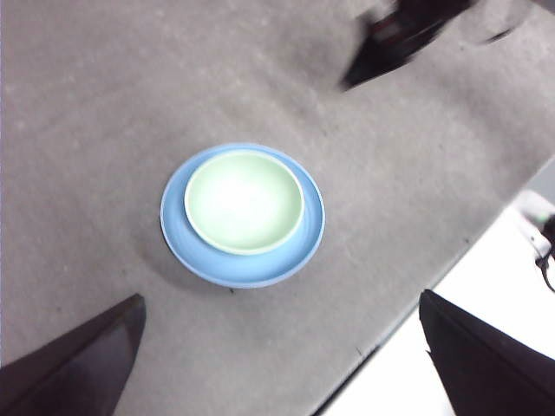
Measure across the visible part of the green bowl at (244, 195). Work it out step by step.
True size ≈ 14.7 cm
Opposite edges: (185, 202), (303, 202)
Size in the image = 303 − 185 = 118 px
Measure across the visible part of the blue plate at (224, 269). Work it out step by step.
True size ≈ 20.3 cm
Opposite edges: (160, 215), (324, 215)
Size in the image = 324 − 160 = 164 px
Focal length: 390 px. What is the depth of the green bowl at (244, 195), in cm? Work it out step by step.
Depth = focal length × true size / size in the image = 390 × 14.7 / 118 = 48.6 cm
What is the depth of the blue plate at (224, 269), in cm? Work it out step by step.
Depth = focal length × true size / size in the image = 390 × 20.3 / 164 = 48.3 cm
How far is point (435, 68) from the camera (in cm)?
70.4
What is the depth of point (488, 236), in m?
0.538
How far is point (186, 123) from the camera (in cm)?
57.0
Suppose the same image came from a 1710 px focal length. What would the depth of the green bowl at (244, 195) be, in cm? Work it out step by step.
Depth = focal length × true size / size in the image = 1710 × 14.7 / 118 = 213.0 cm
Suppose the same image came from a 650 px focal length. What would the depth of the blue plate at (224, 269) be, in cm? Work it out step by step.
Depth = focal length × true size / size in the image = 650 × 20.3 / 164 = 80.5 cm
